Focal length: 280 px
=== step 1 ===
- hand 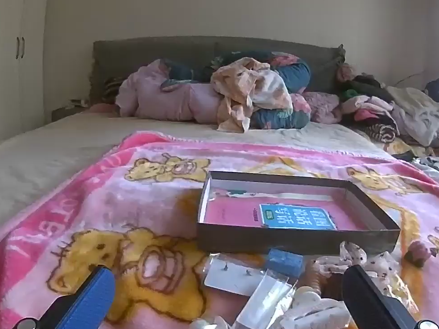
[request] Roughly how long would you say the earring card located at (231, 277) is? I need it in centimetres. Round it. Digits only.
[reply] 6
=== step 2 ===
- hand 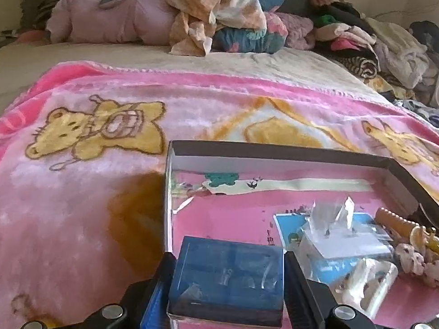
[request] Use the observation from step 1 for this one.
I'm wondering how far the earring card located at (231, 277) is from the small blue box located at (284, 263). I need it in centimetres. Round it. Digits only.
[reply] 6
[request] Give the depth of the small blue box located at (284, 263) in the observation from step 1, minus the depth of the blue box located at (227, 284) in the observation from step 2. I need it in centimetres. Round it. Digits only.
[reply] 21
